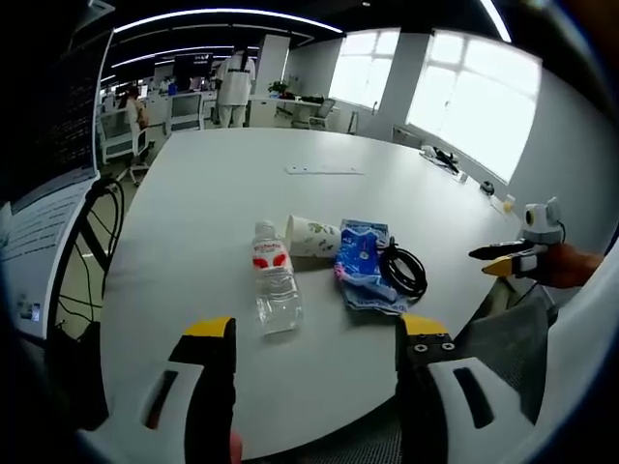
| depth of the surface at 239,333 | 21.8 cm |
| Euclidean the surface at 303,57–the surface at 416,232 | 644.2 cm |
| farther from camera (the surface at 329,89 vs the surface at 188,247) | the surface at 329,89 |
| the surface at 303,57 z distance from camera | 438.6 cm |
